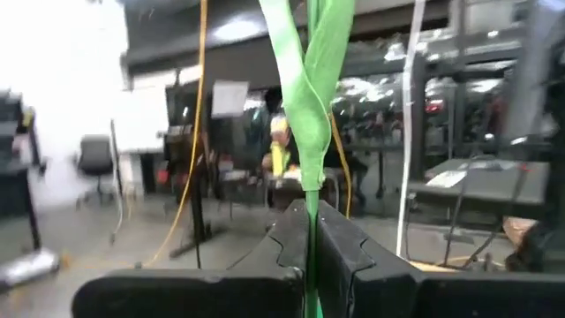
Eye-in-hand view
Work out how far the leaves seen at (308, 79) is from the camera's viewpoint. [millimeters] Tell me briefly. The distance from the camera to the leaves seen at (308, 79) is 86 mm.
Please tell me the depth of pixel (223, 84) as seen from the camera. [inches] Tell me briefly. Pixel (223, 84) appears at a camera distance of 131.4 in.
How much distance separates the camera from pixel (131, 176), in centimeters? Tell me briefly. Relative to the camera, pixel (131, 176) sits at a depth of 427.9 cm.
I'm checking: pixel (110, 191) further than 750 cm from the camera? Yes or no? No
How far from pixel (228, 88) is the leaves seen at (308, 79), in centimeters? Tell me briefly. The distance separating the leaves seen at (308, 79) and pixel (228, 88) is roughly 343.8 cm.
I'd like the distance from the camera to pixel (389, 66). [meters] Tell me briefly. Pixel (389, 66) has a depth from the camera of 3.155 m.
